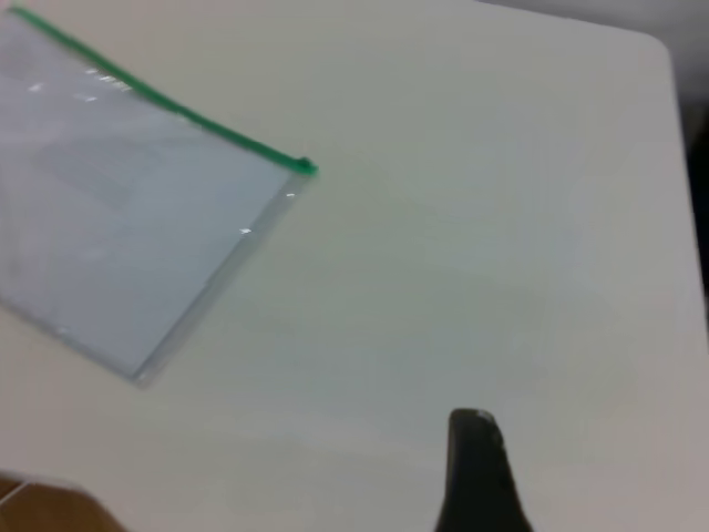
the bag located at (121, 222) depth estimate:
541 millimeters.
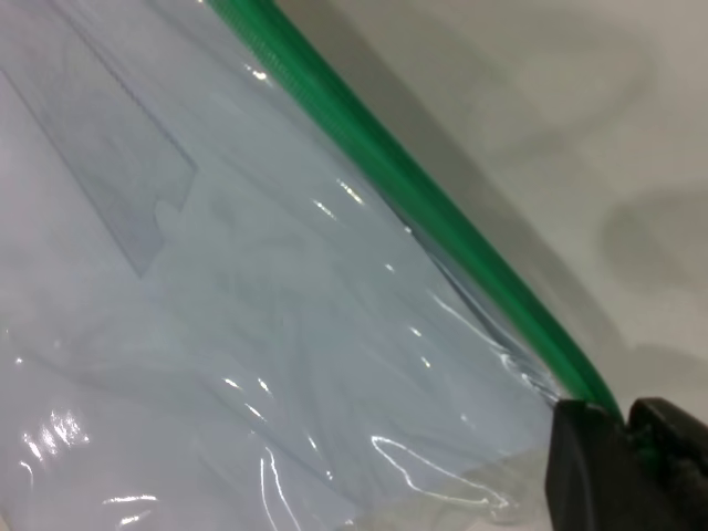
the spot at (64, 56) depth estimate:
228 millimeters.
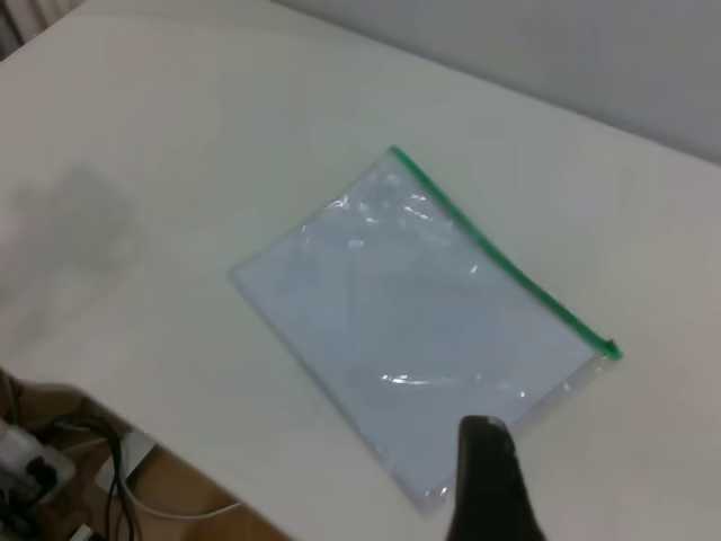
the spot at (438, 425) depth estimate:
598 millimeters.
